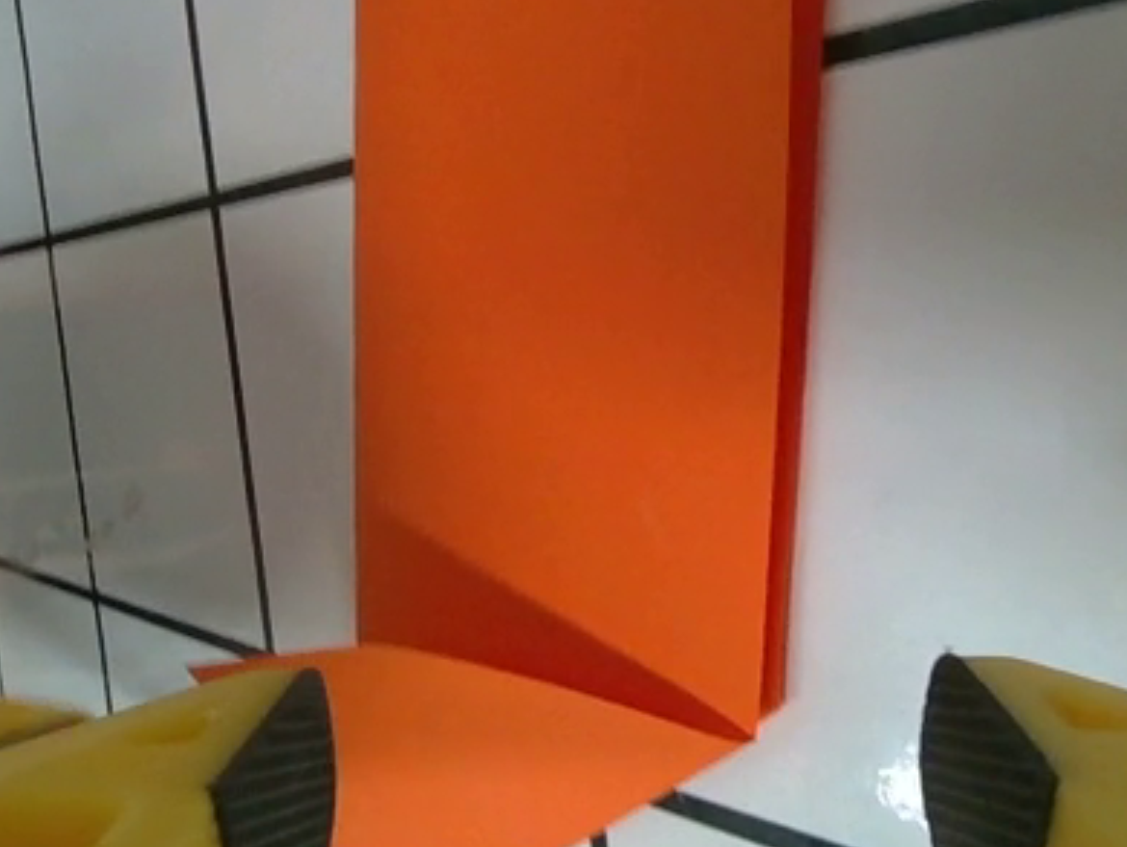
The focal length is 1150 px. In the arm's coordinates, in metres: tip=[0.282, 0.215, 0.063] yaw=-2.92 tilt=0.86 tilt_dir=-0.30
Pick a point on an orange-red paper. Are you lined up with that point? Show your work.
Orange-red paper: pixel (588, 131)
Going straight down, the gripper lands at: (951, 575)
Error right in the picture ≈ -0.054 m
Error up in the picture ≈ 0.053 m
Picture right, in the arm's axes = (cos(yaw), sin(yaw)) = (cos(-2.92), sin(-2.92)) = (-0.976, -0.220)
Picture up, in the arm's axes = (-sin(yaw), cos(yaw)) = (0.220, -0.976)
Move = error right × picture right + error up × picture up = -0.054 × (-0.976, -0.220) + 0.053 × (0.220, -0.976) = (0.064, -0.040) m
Target = tip + move = (0.282, 0.215) + (0.064, -0.040) = (0.346, 0.175) m
Distance to move = √(0.064² + (-0.040)²) = 0.075 m
Lined up (within 0.02 m)? 0.075 ≥ 0.02, so no
